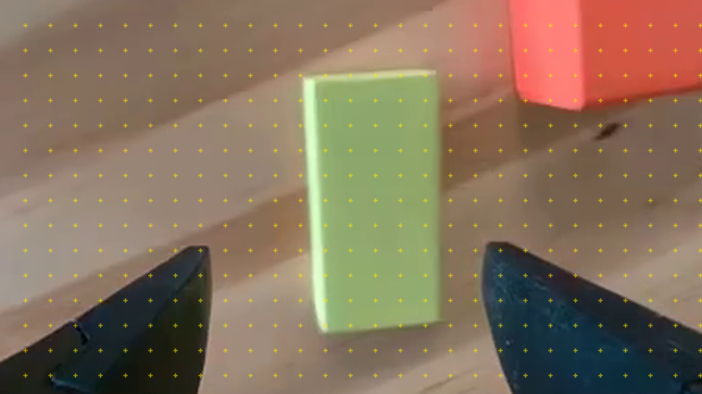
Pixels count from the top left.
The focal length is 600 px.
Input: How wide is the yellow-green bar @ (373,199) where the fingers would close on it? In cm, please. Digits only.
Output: 3.1
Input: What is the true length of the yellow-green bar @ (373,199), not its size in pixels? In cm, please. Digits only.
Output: 6.1
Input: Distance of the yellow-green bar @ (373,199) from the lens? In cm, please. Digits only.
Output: 13.7
